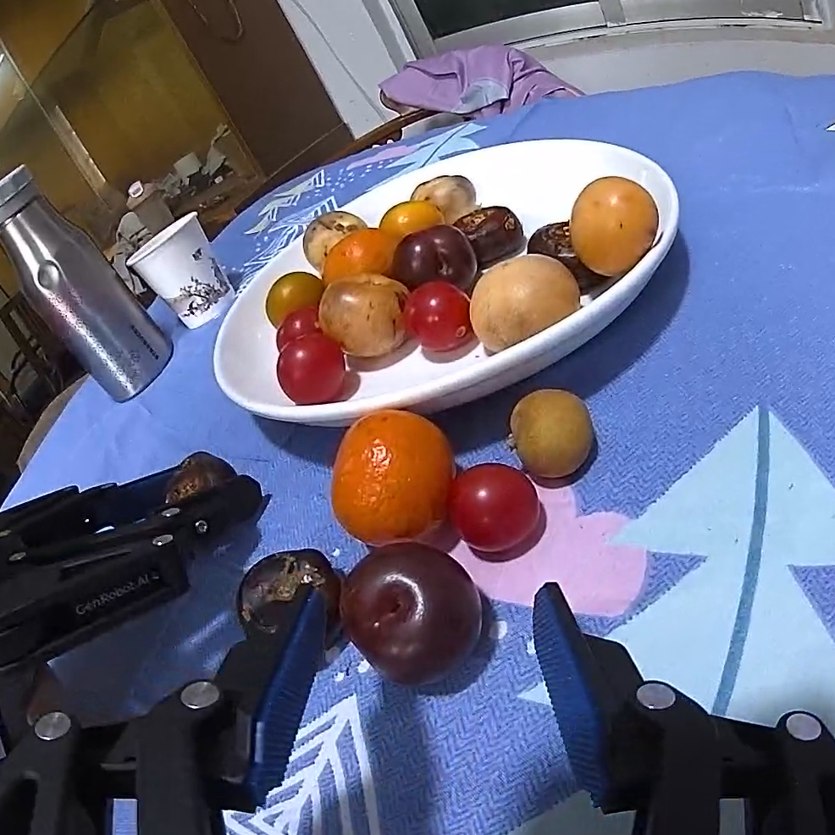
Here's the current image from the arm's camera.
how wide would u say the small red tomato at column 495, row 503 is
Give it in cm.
Around 2.7 centimetres, I'd say.
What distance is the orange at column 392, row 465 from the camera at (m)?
The orange at column 392, row 465 sits about 0.153 metres away.
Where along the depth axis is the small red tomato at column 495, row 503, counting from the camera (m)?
About 0.151 metres from the camera.
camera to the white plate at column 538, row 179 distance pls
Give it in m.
Around 0.288 metres.
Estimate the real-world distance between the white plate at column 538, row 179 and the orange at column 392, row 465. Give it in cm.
It's about 23.8 centimetres.
